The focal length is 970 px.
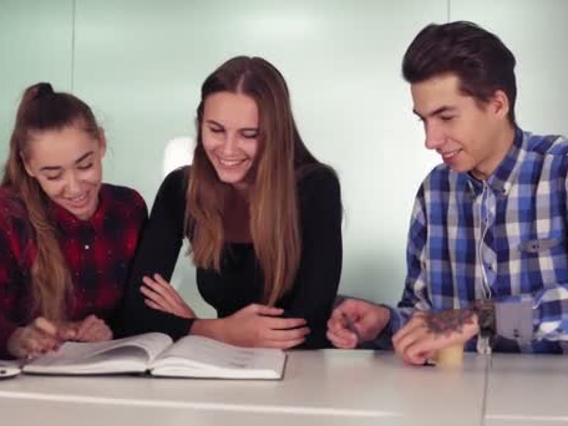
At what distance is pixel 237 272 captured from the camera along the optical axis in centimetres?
211

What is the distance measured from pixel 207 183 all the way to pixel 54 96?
377mm

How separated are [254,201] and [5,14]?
2.24 meters

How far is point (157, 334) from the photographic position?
161cm

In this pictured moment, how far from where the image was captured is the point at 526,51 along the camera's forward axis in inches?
135

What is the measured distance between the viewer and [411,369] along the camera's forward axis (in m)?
1.50

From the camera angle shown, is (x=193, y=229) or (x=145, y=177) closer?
(x=193, y=229)

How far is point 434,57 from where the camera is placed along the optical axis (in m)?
1.85

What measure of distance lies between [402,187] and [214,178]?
1.49m

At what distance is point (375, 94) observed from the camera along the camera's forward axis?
11.6 feet

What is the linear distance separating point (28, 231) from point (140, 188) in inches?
69.6

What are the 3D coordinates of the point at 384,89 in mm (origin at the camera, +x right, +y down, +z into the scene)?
(364, -450, 3541)

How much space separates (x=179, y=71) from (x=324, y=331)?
6.35ft

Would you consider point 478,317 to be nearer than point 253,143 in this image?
Yes

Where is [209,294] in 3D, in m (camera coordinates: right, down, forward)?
(-0.16, 0.18, 2.16)

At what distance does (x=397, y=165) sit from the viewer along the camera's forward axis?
138 inches

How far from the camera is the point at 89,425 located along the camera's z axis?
1.06 meters

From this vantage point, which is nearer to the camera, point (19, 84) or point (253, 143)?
point (253, 143)

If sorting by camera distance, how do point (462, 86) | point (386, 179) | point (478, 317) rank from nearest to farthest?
point (478, 317), point (462, 86), point (386, 179)

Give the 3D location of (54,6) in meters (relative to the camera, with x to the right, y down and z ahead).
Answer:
(-0.90, -0.81, 3.81)

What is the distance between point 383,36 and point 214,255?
68.3 inches

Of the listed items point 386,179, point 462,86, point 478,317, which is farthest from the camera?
point 386,179

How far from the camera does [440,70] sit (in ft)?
6.03
